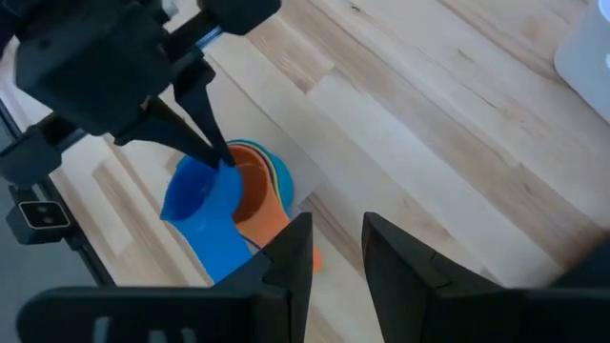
For the point at (381, 116) versus the point at (11, 92), the deeper object is the point at (11, 92).
The 3D distance between the point at (355, 140) and the point at (32, 120) comes to 47.1 centimetres.
When the point at (355, 140) and the point at (32, 120) are compared by camera distance, the farther is the point at (32, 120).
Between the point at (432, 41) and the point at (41, 277), the one more in the foreground is the point at (432, 41).
Along the camera's viewing axis, the point at (96, 262) is 38.7 centimetres out.
